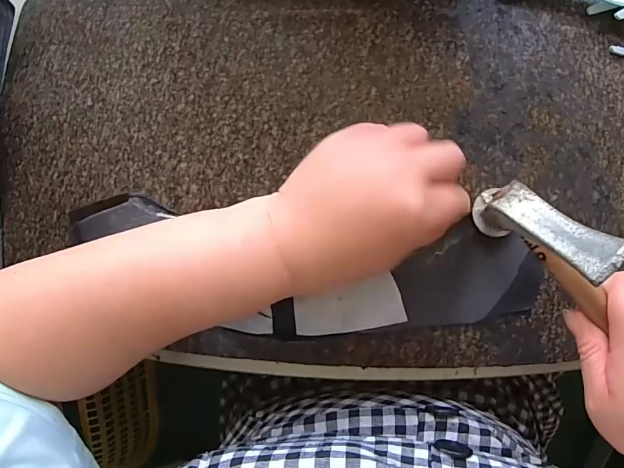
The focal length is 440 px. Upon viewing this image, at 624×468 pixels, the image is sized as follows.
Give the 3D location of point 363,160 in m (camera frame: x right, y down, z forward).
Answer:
(0.025, -0.036, 0.211)

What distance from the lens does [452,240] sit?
0.921 ft

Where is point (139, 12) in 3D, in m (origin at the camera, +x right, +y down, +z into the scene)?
(-0.150, -0.175, 0.310)

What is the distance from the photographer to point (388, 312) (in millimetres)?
278

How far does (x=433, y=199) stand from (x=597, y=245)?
3.43 inches

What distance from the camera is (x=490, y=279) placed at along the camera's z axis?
0.275m

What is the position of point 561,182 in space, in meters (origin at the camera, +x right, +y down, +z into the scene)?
(0.174, -0.035, 0.272)

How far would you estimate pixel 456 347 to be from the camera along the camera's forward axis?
0.283m

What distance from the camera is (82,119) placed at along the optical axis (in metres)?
0.315

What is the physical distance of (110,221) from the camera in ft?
0.975

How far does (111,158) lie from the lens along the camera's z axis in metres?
0.310

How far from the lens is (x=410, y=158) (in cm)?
21.0

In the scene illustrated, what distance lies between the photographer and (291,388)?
0.363 m
